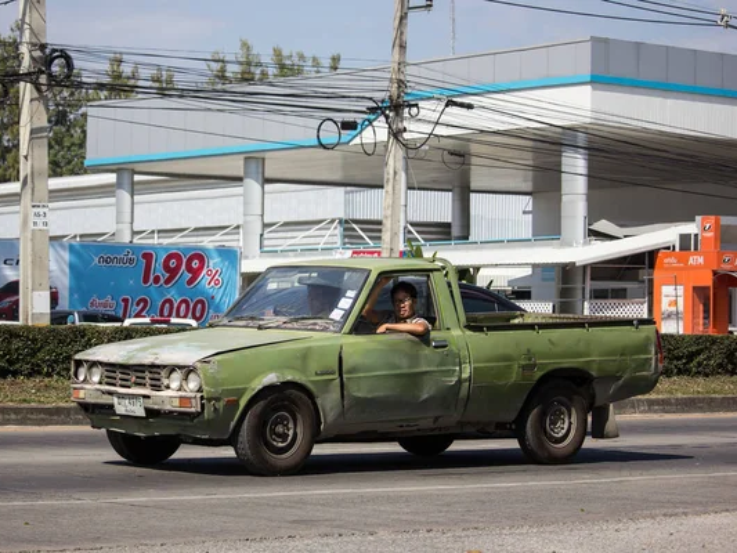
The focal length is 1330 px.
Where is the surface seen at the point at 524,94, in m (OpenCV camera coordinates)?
(5.09, -5.93, 43.50)

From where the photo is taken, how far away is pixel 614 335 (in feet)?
41.6

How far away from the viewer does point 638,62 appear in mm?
43426

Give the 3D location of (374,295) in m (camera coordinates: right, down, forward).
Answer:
(0.05, 0.16, 11.36)

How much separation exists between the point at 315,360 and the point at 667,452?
544 cm

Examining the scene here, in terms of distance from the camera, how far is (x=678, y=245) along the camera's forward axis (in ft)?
126

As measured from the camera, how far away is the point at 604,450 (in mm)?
14445

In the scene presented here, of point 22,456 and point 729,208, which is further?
point 729,208

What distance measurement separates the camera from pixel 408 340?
1121cm

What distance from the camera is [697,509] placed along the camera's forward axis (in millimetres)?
9521

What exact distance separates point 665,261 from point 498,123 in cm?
958

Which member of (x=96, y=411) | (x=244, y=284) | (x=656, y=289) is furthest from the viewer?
(x=244, y=284)

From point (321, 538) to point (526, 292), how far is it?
4645cm

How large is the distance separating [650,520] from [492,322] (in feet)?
15.0

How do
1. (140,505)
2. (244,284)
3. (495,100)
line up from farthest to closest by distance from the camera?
(244,284), (495,100), (140,505)

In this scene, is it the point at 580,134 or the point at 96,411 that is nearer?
the point at 96,411

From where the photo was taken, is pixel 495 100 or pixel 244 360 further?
pixel 495 100

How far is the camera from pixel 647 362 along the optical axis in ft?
42.3

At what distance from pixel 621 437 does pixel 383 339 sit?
21.4 feet

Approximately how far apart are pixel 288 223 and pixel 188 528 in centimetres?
6238

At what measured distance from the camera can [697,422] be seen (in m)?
20.2

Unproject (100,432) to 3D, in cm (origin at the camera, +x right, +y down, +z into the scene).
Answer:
(-334, 193, 1656)

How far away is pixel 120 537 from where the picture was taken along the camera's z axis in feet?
25.1
